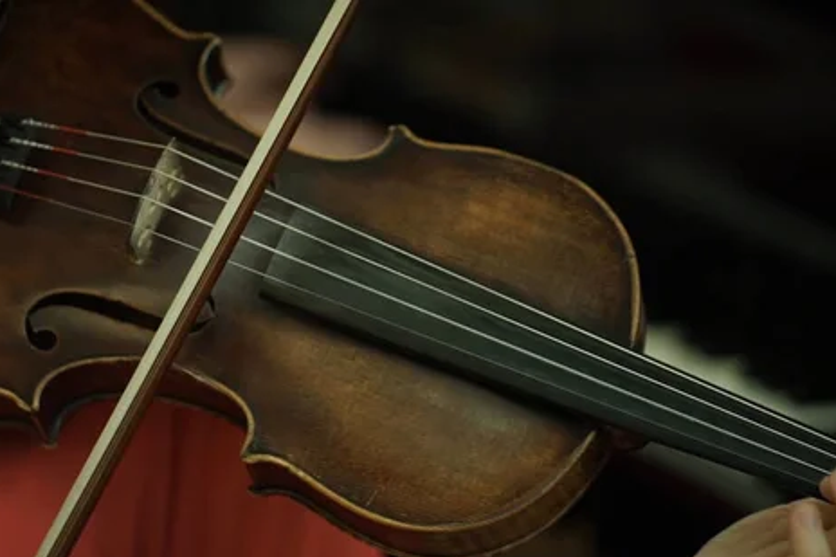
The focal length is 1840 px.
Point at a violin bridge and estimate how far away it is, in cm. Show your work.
Location: (155, 202)
Endpoints: (136, 262), (175, 139)
Size in pixels = sqrt((175 - 136)^2 + (262 - 139)^2) = 129 px
True size: about 4.4 cm
Distance = focal length * true size / size in pixels = 1840 * 4.4 / 129 = 62.8 cm
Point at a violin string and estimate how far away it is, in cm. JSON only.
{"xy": [445, 345], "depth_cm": 59.1}
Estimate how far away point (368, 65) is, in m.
0.795
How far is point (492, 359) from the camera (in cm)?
58.7
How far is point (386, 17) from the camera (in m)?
0.788
